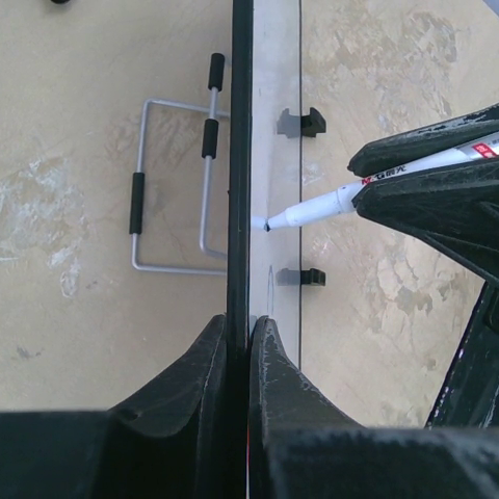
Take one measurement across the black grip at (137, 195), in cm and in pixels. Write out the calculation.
Physical size ~ 5.2 cm
Edge pixels: (135, 233), (139, 173)
Size in pixels = sqrt((139 - 135)**2 + (233 - 173)**2) = 60 px
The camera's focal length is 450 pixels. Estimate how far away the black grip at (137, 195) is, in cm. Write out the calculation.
Depth = focal length * physical size / size in pixels = 450 * 5.2 / 60 = 39.0 cm
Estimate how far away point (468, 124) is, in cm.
13.7
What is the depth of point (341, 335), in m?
0.442
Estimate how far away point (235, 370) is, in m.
0.111
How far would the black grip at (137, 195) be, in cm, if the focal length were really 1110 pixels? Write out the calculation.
Depth = focal length * physical size / size in pixels = 1110 * 5.2 / 60 = 96.2 cm
